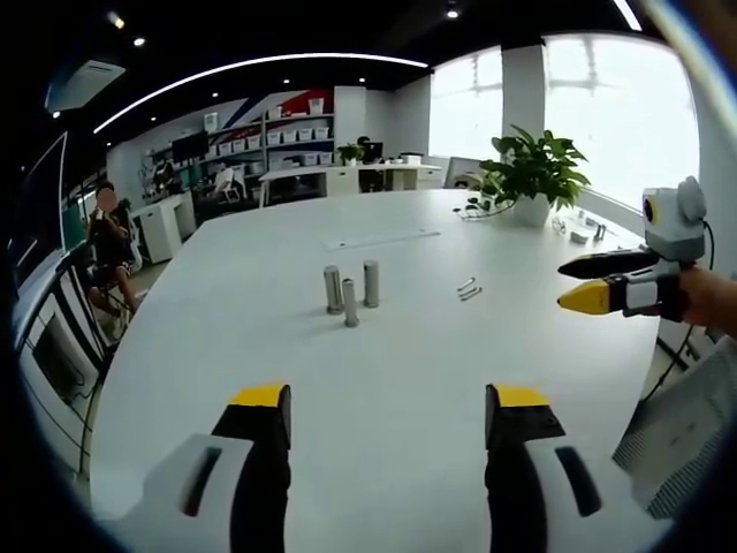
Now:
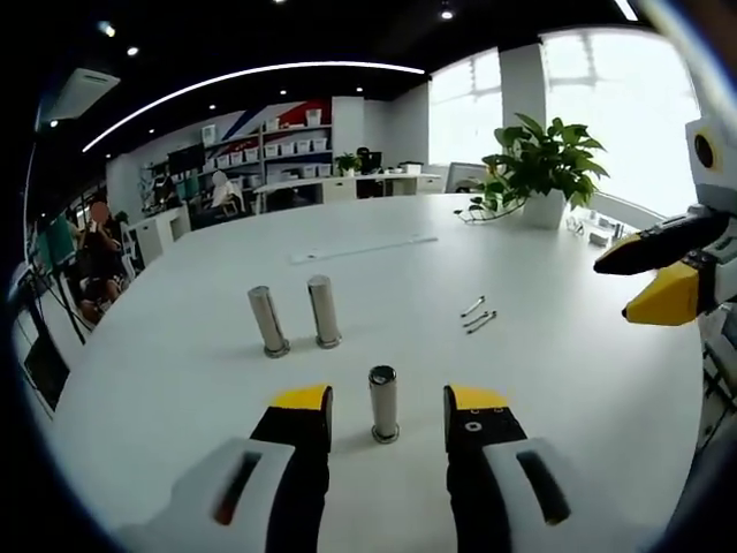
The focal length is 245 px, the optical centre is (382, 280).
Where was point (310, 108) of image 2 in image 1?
[312, 97]
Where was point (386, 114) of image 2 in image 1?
[388, 104]
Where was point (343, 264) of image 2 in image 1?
[368, 252]
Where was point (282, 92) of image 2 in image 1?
[285, 81]
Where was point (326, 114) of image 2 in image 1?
[328, 103]
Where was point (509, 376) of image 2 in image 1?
[488, 327]
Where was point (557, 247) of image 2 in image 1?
[542, 243]
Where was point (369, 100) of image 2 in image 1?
[371, 90]
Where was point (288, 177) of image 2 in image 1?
[290, 165]
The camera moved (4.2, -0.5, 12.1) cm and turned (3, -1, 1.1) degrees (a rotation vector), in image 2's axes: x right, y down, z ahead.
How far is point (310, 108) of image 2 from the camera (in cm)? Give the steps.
Match in image 1: (312, 97)
Lens distortion: too large to triangulate
Depth by eye ≈ 431.3 cm
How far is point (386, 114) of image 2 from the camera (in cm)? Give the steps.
Match in image 1: (388, 104)
Lens distortion: too large to triangulate
Depth by eye ≈ 495.9 cm
